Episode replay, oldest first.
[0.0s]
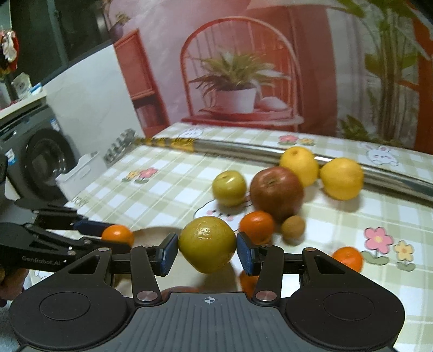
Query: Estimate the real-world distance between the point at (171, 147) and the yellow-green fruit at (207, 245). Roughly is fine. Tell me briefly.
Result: 38 centimeters or so.
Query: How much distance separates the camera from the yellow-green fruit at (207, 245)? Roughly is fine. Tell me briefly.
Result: It's 13 centimeters away.
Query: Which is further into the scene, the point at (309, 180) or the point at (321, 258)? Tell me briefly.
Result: That's the point at (309, 180).
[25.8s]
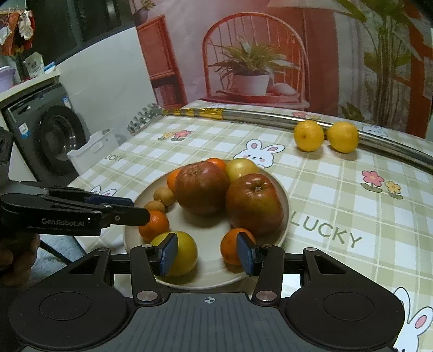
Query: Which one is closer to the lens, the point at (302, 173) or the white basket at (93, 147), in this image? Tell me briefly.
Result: The point at (302, 173) is closest.
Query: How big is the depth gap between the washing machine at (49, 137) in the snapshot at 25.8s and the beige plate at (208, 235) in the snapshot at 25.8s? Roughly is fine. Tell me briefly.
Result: 81 centimeters more distance.
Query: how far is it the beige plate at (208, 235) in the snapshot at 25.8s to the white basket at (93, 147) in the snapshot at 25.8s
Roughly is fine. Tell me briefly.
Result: Best guess: 118 centimeters.
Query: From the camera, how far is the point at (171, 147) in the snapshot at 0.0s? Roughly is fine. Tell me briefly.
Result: Around 48 centimeters.
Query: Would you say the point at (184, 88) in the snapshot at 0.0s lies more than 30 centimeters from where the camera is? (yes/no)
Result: yes
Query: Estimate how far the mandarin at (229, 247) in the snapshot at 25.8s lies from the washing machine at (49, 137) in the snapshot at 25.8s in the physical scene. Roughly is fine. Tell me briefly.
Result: approx 146 centimeters
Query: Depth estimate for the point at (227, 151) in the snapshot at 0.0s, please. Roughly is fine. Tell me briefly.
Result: Approximately 38 centimeters.
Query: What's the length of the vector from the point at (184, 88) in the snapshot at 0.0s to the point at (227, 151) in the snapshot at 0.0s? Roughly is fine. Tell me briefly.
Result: I'd say 47 centimeters.
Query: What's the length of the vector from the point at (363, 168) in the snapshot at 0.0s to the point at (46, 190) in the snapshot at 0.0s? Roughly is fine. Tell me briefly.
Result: roughly 145 centimeters
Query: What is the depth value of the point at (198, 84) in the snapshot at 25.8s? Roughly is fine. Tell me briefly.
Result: Roughly 81 centimeters from the viewpoint.
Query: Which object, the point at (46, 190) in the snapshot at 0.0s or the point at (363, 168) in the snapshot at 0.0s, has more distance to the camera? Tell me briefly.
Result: It's the point at (46, 190) in the snapshot at 0.0s.
